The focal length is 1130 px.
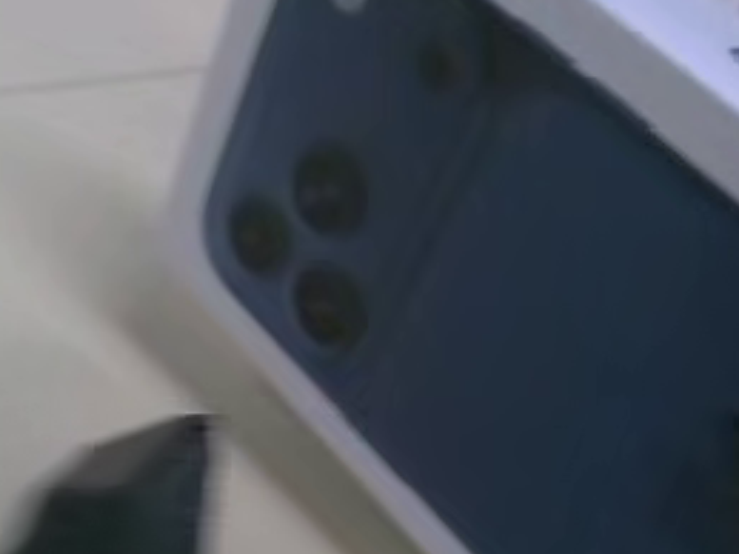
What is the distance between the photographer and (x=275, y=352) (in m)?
0.212

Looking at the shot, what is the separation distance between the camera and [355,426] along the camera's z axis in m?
0.201

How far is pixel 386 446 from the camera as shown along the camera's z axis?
0.196 metres

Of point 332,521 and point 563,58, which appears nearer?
point 563,58

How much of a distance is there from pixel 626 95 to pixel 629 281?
25 millimetres

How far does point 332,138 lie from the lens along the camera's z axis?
7.50 inches

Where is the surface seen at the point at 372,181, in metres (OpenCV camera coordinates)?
(0.001, -0.015, 0.186)

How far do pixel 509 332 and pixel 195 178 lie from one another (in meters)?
0.075

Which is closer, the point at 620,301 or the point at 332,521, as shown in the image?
the point at 620,301

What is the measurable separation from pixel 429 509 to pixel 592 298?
0.174 feet

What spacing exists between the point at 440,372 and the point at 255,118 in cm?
5.7

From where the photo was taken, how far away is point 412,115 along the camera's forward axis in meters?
0.178

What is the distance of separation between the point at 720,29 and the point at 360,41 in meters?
0.055

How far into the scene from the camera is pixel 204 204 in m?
0.216

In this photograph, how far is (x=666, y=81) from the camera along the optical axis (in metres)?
0.148

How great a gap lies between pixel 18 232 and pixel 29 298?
2.8 centimetres

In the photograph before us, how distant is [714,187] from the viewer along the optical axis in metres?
0.145

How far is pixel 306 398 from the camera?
0.209m

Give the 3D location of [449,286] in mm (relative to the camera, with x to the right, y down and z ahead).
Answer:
(13, 2, 179)

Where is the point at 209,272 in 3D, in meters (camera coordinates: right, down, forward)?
(-0.031, -0.001, 0.220)
